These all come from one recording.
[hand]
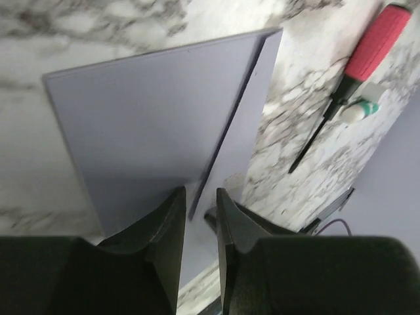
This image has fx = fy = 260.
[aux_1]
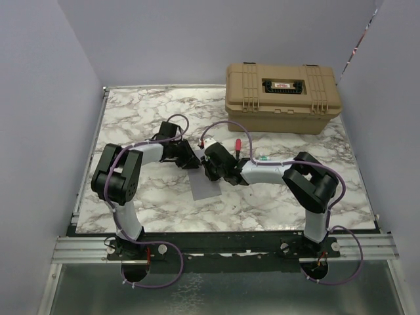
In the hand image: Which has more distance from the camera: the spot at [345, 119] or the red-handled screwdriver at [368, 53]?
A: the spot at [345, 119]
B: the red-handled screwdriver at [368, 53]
A
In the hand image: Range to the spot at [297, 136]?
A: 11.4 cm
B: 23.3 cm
B
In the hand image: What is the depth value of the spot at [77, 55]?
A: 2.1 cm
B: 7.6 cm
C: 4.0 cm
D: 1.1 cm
B
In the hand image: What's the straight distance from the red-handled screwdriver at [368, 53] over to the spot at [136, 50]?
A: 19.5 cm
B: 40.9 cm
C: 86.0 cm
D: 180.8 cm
A
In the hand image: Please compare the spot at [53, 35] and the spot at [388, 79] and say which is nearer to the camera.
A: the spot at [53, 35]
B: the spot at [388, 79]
A
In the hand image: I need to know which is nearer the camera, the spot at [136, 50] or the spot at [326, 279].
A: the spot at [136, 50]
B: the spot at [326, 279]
B
